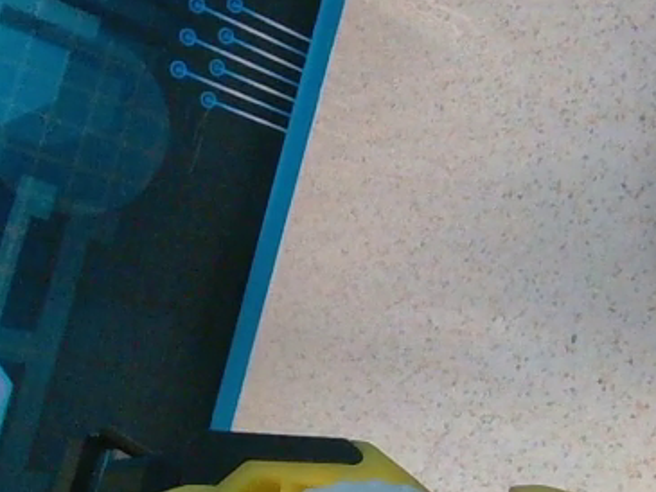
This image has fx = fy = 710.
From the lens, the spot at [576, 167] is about 0.406 meters away.
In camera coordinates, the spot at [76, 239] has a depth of 0.698 meters.
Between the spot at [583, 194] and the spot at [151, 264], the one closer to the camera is the spot at [583, 194].
